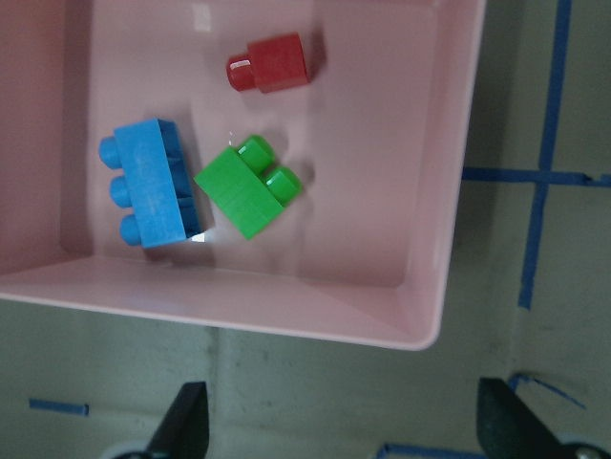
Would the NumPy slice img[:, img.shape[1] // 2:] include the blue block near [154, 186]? No
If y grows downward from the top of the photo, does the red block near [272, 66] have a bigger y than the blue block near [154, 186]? No
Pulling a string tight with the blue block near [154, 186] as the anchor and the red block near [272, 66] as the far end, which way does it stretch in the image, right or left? Right
